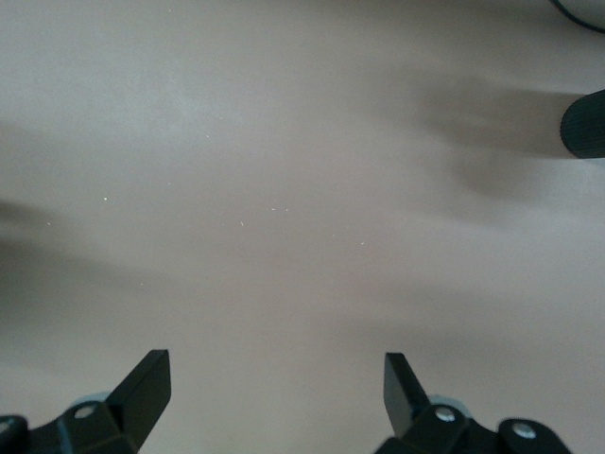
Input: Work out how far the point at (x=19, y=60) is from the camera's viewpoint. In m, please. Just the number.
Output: 0.546
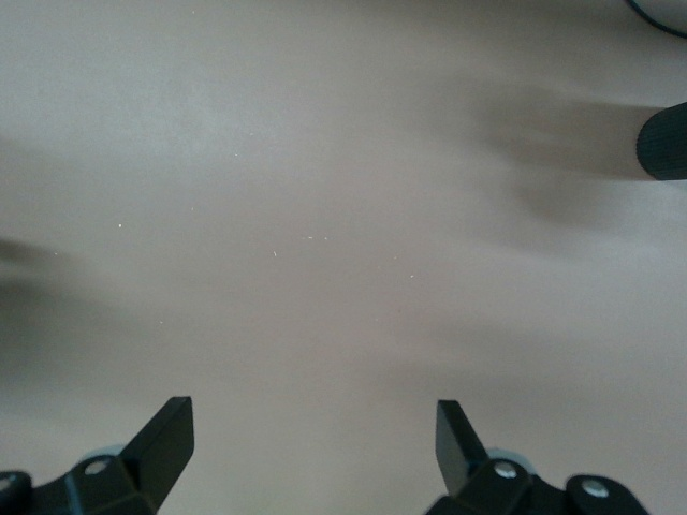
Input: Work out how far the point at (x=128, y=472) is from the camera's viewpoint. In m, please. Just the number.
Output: 0.110
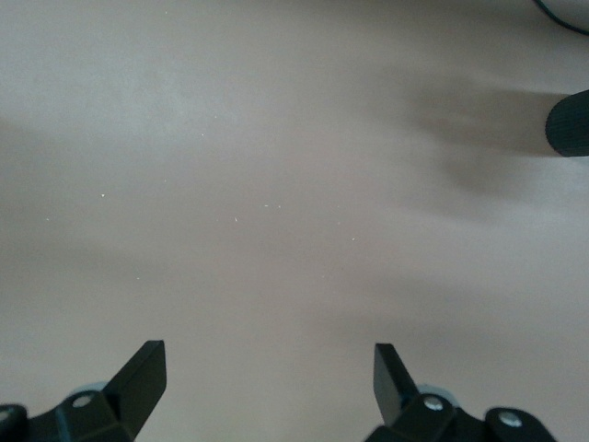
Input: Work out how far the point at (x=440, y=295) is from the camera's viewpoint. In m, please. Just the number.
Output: 0.591
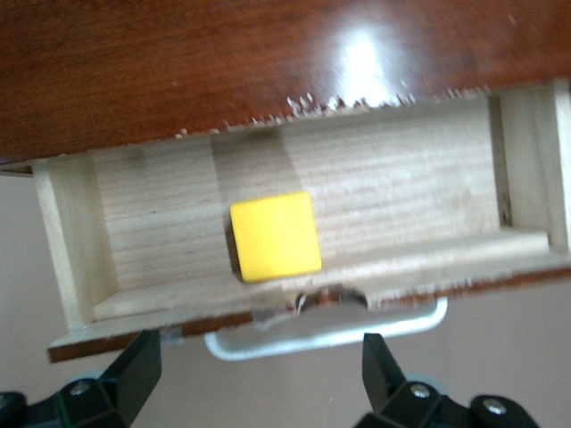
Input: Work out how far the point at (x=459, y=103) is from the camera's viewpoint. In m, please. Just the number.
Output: 0.252
